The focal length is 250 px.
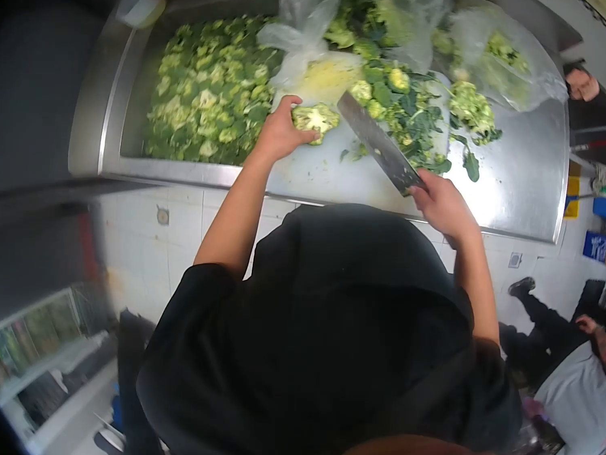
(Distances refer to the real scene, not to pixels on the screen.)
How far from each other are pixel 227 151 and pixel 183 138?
0.17m

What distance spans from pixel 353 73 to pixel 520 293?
5.750 ft

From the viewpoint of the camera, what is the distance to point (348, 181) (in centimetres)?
50.4

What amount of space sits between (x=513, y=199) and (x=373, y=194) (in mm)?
396

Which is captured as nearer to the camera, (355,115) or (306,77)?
(355,115)

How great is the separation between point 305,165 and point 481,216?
443mm

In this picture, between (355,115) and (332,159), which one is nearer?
(355,115)

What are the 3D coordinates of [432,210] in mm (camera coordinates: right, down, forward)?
(187, -24, 325)

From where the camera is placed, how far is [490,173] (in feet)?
1.54

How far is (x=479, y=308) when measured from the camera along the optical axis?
0.30m

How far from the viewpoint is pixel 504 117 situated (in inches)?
16.71

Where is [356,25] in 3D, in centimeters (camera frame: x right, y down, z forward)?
(11.0, -46.7, 42.5)

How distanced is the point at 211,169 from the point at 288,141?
0.821 feet

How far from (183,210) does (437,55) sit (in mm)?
1542

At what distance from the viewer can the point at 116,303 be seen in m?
1.82

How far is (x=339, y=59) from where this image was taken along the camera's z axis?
448 millimetres

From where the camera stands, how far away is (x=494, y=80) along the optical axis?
1.186ft

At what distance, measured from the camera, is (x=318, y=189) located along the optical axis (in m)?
0.51

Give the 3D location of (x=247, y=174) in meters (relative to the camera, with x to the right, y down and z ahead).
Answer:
(-0.092, -0.086, 0.397)

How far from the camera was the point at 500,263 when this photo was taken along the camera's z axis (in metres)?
1.28
